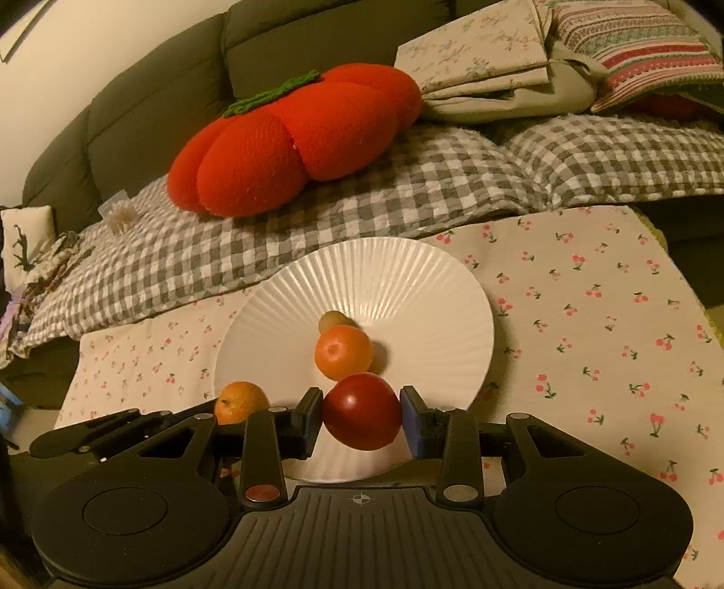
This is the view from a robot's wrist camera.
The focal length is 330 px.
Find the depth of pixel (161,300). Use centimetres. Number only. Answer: 38.8
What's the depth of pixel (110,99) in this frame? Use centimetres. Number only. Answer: 68.1
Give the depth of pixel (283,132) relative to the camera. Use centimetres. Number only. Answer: 30.4
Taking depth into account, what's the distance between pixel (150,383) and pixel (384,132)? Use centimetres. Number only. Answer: 37.8
